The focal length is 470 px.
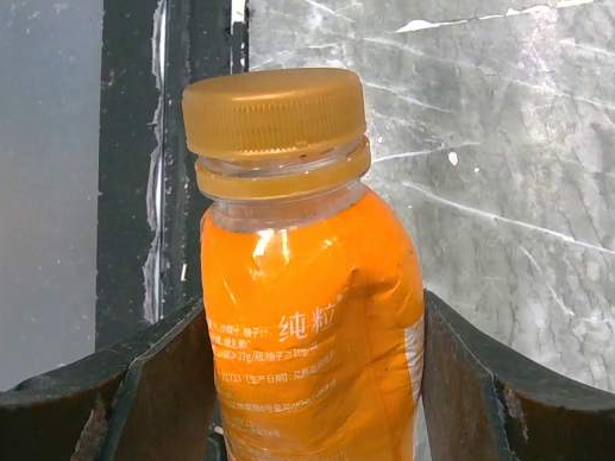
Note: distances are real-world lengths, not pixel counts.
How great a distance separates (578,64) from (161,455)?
0.915 feet

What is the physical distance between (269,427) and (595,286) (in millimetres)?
211

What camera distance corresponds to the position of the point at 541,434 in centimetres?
5.4

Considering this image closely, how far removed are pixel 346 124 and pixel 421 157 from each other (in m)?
0.195

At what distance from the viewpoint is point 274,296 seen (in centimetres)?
9.6

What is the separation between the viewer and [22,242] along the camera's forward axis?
1.217 feet

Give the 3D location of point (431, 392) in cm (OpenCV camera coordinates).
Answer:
(3.3, 4.3, 12.0)

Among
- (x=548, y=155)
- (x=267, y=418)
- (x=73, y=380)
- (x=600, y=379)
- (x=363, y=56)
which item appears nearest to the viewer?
(x=73, y=380)

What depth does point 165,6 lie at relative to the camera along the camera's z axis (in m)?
0.349

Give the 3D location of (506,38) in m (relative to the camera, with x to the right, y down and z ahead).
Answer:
(0.117, -0.113, 0.269)

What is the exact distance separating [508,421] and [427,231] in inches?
8.40

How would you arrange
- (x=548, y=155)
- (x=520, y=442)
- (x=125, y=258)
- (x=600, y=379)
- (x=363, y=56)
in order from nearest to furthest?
(x=520, y=442) < (x=600, y=379) < (x=548, y=155) < (x=363, y=56) < (x=125, y=258)

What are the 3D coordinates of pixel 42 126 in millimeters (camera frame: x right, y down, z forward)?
(-206, -81, 377)

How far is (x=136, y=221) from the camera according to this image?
336mm

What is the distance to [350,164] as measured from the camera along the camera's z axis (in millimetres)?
99

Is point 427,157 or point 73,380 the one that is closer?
point 73,380

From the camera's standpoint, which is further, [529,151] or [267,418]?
[529,151]

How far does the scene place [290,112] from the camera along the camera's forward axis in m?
0.089

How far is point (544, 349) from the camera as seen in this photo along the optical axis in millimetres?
244

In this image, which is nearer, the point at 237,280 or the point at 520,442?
the point at 520,442

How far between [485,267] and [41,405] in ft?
0.787

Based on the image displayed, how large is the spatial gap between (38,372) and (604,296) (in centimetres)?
38.2

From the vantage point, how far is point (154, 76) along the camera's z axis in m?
0.345
